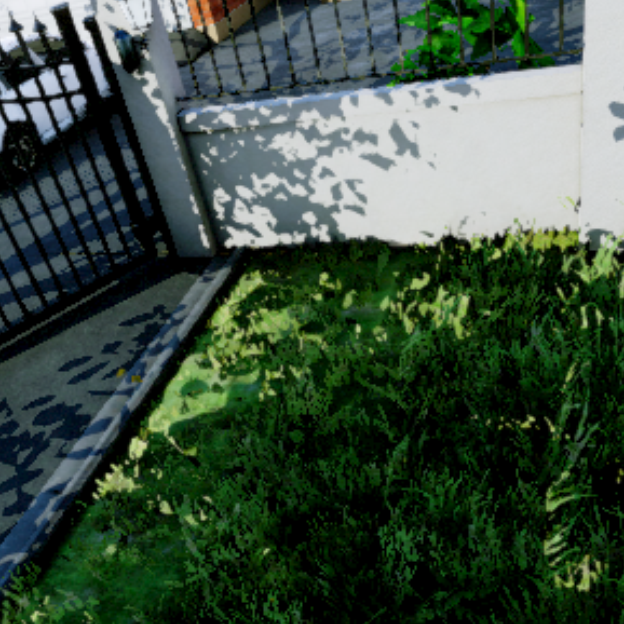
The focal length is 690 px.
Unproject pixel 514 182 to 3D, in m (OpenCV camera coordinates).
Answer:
(1.43, -0.92, 5.02)

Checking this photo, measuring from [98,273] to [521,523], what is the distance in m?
4.01

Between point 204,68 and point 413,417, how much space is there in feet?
31.2

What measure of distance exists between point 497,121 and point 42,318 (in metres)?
3.80

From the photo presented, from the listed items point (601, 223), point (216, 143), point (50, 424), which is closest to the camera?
point (50, 424)

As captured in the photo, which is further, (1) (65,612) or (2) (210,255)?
(2) (210,255)

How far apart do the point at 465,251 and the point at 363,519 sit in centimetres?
252

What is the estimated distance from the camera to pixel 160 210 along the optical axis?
5.98m

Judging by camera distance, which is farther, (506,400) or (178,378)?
(178,378)

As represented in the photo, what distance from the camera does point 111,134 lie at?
547 centimetres

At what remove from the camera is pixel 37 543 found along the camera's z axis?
12.1 feet

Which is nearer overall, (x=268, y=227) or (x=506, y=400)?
(x=506, y=400)

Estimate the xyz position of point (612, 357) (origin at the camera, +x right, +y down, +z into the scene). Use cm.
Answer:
(166, 26, 397)

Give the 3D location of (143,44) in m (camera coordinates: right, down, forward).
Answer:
(-1.25, -1.97, 5.04)

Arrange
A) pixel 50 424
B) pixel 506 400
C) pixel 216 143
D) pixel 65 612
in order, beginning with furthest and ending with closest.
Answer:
pixel 216 143
pixel 50 424
pixel 506 400
pixel 65 612

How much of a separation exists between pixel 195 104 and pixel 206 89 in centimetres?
67

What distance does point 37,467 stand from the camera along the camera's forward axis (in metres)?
4.26

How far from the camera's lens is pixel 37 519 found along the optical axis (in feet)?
12.8

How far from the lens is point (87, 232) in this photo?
7.02 metres

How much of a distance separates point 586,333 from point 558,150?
4.99 feet

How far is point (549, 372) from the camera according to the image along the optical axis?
381 cm

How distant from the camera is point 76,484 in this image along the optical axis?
3993 mm

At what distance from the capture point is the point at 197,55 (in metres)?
12.4
